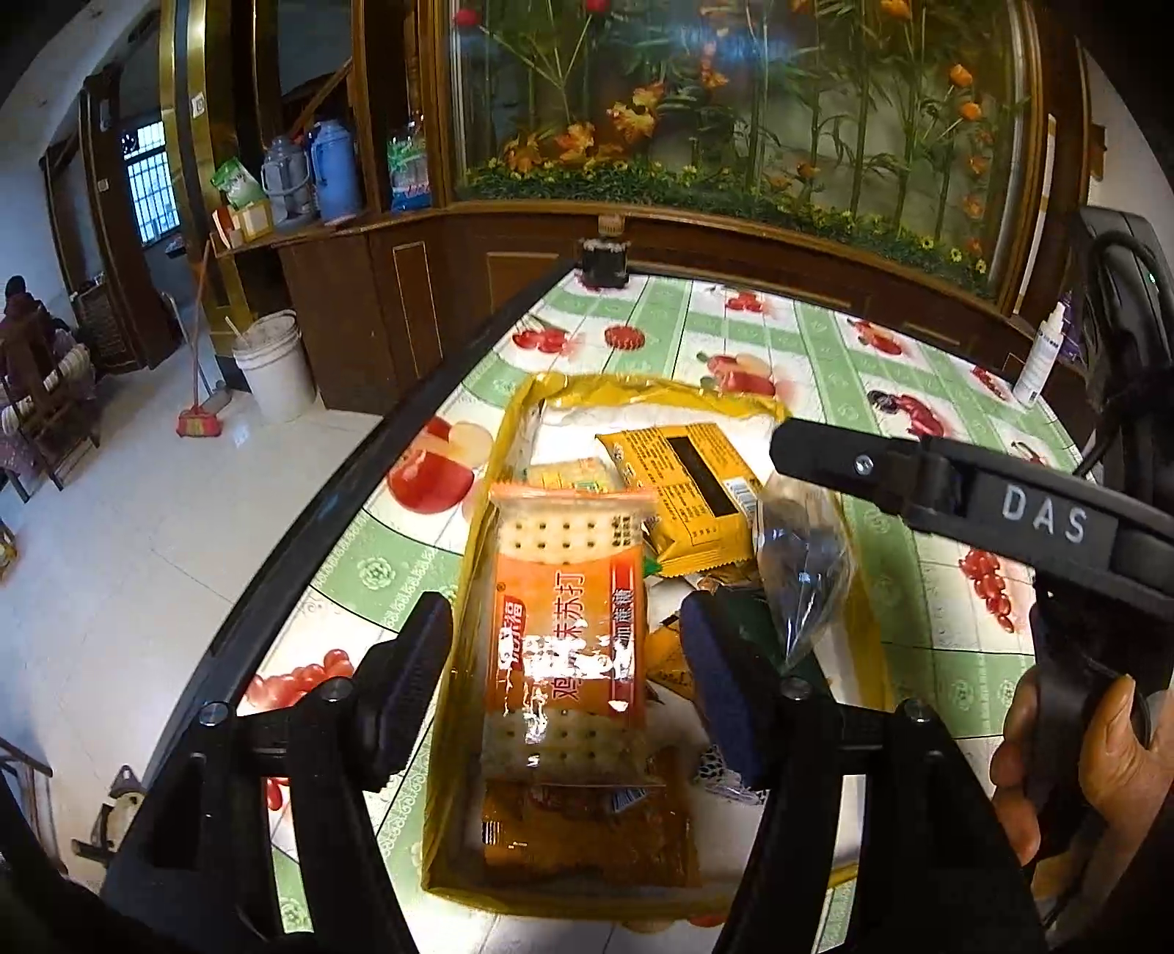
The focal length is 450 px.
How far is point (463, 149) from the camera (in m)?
1.072
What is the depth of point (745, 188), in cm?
97.4
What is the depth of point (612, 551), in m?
0.168
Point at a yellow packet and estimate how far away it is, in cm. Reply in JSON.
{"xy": [706, 492], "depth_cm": 21.9}
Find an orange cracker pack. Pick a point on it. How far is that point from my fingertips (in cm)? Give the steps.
Where the fingertips would meet: pixel (563, 599), depth ≈ 13.1 cm
Orange cracker pack: pixel (564, 684), depth ≈ 14.2 cm
Forward = object depth - fingertip depth = 14.2 - 13.1 = 1.1 cm
Right of the fingertips ≈ 0.0 cm
Down from the fingertips ≈ 3.4 cm
Straight-line distance = √(forward² + right² + down²) = √(1.1² + 0.0² + 3.4²) = 3.6 cm
